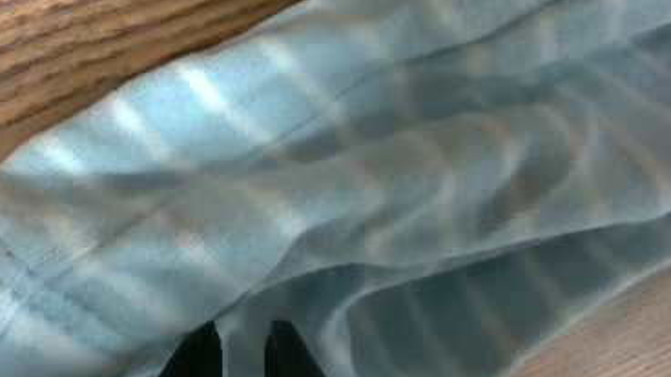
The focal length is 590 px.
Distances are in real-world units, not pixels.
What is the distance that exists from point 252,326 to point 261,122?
0.038m

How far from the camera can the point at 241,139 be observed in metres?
0.081

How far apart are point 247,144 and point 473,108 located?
0.120ft

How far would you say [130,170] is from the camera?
7.7 centimetres

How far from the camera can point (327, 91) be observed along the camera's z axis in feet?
0.274

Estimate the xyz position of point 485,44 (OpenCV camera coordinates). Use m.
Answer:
(0.022, -0.022, 0.090)

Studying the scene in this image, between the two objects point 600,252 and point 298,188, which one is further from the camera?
point 600,252

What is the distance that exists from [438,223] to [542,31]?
0.109 feet

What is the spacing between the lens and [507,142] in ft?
0.314

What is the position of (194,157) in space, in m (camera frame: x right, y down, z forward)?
(-0.020, -0.004, 0.080)

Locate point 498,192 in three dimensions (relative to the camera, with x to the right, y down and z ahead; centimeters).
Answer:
(2.6, 0.0, 10.0)

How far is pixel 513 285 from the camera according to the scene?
0.413 feet

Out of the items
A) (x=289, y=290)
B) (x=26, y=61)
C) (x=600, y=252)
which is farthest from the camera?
(x=600, y=252)

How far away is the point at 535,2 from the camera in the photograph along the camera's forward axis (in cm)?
8.9

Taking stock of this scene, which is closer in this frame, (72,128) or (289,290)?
(72,128)

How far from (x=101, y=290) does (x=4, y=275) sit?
0.013m

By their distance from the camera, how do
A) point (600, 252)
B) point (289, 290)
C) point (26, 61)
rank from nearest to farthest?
1. point (26, 61)
2. point (289, 290)
3. point (600, 252)

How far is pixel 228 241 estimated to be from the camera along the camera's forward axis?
8.0 centimetres

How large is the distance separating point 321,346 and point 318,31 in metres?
0.055

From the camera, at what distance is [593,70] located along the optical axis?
10.5cm

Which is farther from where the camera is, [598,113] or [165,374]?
[598,113]

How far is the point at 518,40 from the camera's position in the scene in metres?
0.092
